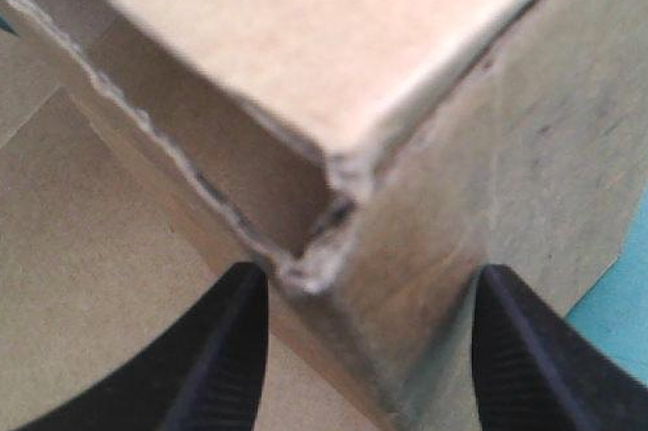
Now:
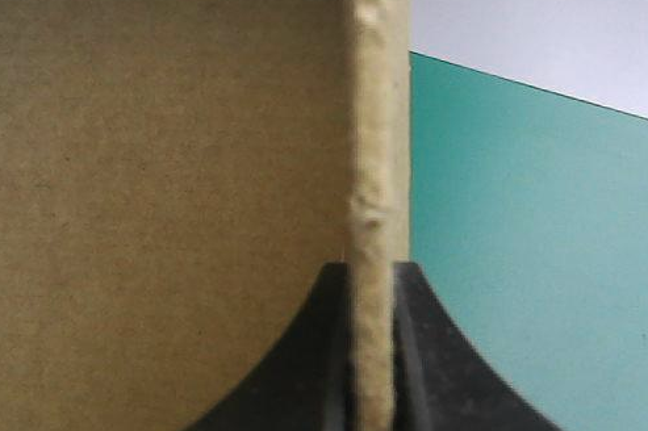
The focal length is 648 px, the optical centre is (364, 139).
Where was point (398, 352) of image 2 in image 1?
on the gripper
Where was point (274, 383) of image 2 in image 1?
on the gripper
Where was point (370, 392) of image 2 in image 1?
moved
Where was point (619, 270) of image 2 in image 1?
out of view
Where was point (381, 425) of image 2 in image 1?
moved
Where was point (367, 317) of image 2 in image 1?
moved
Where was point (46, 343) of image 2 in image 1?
out of view
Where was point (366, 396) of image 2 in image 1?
moved
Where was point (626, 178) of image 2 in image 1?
out of view
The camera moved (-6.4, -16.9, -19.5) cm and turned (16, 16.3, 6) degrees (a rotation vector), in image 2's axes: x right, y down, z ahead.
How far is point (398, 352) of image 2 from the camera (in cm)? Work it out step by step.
Same point in image 1: it moves with the camera, so can't triangulate
Depth by eye: about 9.0 cm
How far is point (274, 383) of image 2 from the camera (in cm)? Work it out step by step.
Same point in image 1: it moves with the camera, so can't triangulate
Depth by eye: about 7.9 cm
